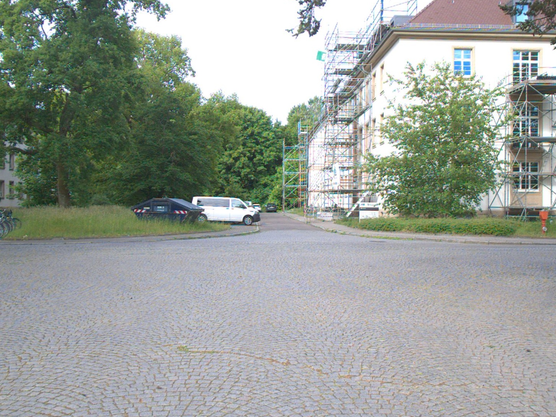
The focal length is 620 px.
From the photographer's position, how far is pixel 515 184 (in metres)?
35.2

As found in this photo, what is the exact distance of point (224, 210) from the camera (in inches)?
1797

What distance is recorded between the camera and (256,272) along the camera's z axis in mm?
13450

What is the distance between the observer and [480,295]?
10484 millimetres

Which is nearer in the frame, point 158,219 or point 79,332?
point 79,332

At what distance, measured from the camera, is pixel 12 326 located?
7733mm

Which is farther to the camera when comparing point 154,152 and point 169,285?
point 154,152

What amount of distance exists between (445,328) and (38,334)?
4847mm

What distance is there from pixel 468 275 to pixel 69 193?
40.4 metres

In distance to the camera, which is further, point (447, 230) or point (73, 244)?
point (447, 230)

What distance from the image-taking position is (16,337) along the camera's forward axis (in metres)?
7.04

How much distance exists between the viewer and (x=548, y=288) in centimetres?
1164

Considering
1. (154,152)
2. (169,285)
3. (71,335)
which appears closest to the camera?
(71,335)

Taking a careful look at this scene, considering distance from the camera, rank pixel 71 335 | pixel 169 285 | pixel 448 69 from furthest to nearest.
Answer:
pixel 448 69 > pixel 169 285 > pixel 71 335

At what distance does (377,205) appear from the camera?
39.7m

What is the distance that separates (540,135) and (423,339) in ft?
121

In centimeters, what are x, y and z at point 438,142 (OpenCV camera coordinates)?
(903, -353, 3456)

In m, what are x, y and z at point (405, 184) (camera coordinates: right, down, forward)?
(7.20, -1.29, 34.75)

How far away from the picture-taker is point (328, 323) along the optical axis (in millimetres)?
7735

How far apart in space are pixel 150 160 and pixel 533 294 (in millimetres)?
52319

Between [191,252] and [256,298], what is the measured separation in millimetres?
8907

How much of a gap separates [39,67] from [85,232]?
20616mm

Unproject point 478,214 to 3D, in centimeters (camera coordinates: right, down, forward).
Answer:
(1063, 28, 3259)
